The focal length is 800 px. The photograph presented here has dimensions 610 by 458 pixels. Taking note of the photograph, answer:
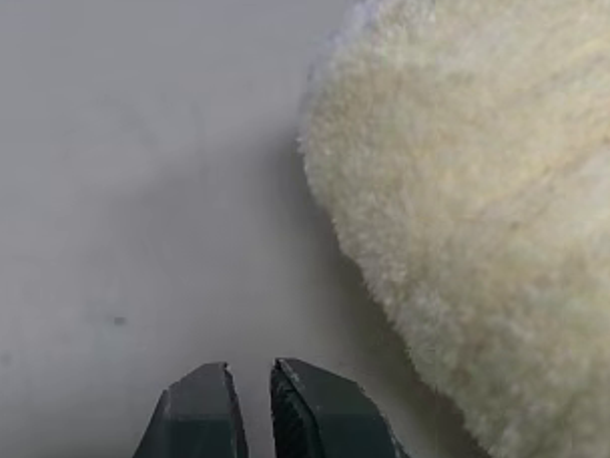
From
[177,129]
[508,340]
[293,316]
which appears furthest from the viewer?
[177,129]

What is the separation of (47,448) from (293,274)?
0.173 ft

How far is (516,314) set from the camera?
0.297ft

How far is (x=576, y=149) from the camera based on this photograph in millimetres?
97

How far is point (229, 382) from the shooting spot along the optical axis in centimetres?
9.0

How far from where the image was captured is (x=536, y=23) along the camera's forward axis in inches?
4.13

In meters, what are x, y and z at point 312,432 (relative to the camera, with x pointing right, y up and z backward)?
(0.001, -0.020, -0.076)

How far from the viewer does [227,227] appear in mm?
153

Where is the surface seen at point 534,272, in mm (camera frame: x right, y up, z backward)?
(24, -5, -90)

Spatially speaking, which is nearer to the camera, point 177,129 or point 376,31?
point 376,31

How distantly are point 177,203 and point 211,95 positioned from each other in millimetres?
39

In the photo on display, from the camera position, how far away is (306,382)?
8.6 centimetres

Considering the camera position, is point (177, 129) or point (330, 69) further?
point (177, 129)

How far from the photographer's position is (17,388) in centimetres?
12.4

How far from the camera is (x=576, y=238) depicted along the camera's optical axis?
90mm

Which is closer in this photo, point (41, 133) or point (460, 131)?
point (460, 131)

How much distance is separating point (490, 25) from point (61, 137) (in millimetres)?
106

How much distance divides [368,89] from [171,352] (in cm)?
5.3

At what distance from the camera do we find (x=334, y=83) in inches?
4.46

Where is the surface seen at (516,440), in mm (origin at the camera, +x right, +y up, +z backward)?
(24, -24, -91)

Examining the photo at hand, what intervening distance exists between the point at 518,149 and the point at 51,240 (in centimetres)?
9.2

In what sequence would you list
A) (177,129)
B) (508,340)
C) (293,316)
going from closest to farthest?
(508,340)
(293,316)
(177,129)
